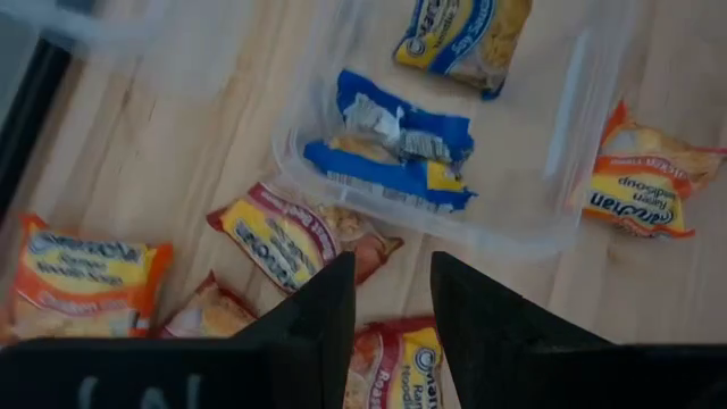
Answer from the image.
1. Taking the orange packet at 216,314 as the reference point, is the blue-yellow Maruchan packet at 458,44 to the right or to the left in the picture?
Right
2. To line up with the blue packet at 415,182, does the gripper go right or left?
Right
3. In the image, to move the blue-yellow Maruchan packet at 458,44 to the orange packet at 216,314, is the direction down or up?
Down
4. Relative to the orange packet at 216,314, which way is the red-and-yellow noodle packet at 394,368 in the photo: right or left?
Right
